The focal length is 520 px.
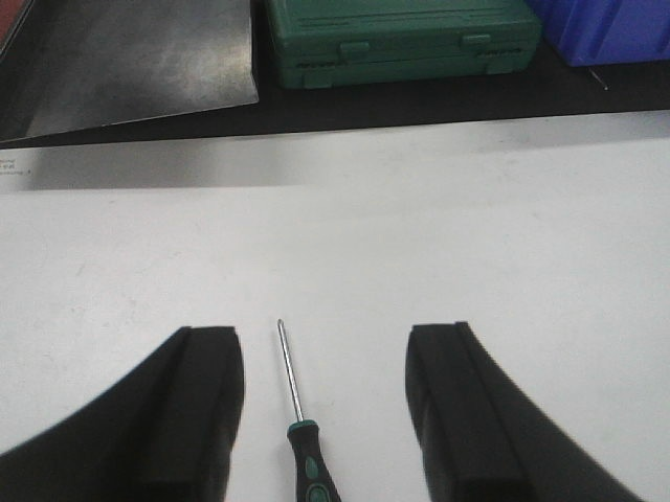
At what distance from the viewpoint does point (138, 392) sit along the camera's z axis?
0.278ft

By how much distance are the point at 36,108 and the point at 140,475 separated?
642mm

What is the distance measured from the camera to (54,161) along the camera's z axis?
2.065ft

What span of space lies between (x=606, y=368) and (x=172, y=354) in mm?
473

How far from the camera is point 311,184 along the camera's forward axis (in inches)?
24.12

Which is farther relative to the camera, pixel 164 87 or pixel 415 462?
pixel 164 87

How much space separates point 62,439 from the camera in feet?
0.240

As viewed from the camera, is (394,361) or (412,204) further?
(412,204)

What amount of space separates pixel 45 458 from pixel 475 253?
52.0 cm

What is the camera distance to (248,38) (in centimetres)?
58.5

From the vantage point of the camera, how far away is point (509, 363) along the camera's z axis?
465 millimetres

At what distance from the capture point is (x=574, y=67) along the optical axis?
2.368 feet

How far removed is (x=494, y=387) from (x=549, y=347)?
436mm

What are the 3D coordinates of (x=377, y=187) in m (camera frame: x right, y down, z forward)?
(0.064, -0.049, 0.612)

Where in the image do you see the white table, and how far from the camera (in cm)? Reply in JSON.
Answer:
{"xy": [471, 242], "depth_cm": 55.8}

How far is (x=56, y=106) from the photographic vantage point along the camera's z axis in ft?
1.990

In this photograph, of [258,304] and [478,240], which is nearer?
[258,304]

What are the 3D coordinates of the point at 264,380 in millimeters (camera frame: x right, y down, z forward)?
(-51, 132, 450)
